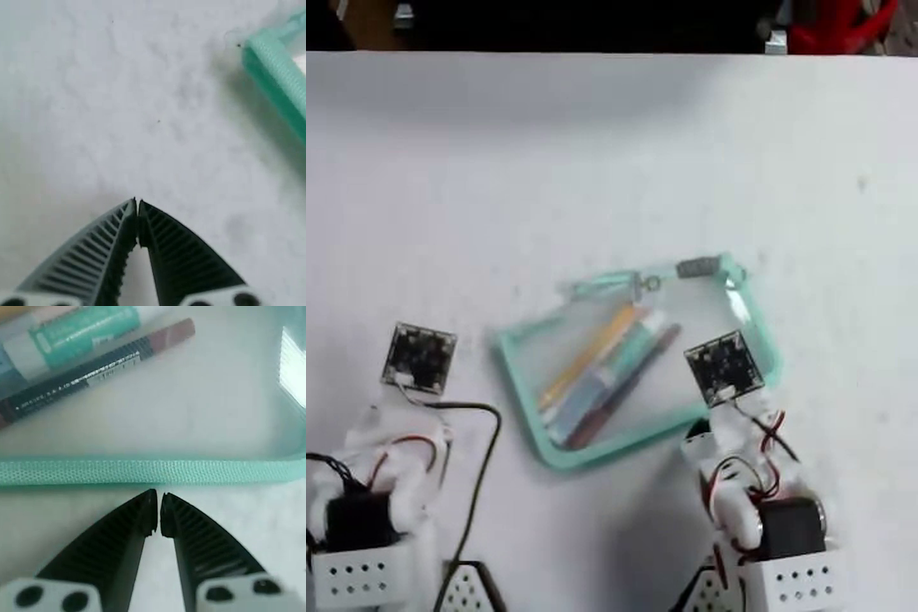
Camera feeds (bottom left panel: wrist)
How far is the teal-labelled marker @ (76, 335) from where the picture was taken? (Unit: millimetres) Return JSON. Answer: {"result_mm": 144}
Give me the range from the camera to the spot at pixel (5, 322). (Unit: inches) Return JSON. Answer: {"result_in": 5.7}
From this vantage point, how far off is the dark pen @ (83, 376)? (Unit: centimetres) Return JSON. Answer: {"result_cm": 14.4}
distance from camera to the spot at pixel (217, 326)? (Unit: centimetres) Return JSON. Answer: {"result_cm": 15.2}
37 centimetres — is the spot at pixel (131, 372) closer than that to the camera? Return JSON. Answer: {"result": true}
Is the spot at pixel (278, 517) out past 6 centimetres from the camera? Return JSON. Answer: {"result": true}
